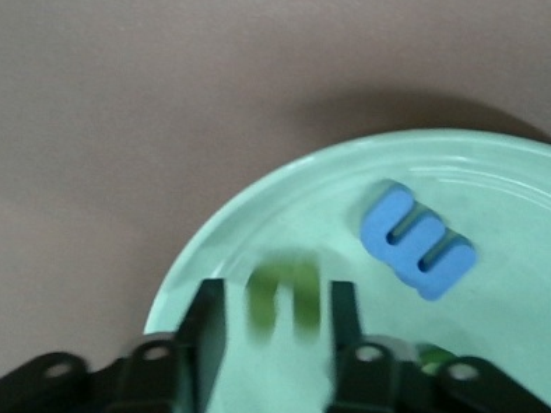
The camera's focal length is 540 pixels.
| the blue letter at pixel <417, 240> longest visible dimension | 4 centimetres |
| the blue letter at pixel <417, 240>_width | 2 centimetres |
